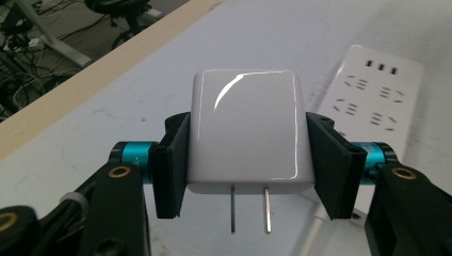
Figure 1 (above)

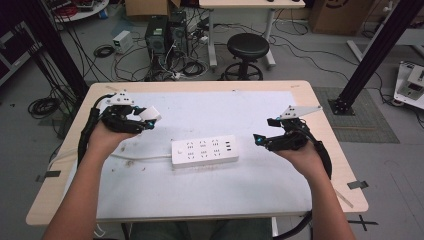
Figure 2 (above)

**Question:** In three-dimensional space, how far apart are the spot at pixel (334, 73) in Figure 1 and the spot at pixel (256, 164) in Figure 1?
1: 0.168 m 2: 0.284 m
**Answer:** 2

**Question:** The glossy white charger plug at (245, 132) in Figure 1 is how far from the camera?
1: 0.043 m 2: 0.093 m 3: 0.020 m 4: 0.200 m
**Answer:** 2

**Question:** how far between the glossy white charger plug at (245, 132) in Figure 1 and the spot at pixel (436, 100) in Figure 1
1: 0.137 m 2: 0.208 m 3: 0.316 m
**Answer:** 3

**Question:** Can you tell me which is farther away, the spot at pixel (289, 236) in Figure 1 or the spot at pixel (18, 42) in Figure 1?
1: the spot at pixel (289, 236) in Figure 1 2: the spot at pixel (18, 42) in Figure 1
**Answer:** 2

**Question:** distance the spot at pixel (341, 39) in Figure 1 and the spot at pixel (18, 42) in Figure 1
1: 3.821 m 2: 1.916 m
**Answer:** 2

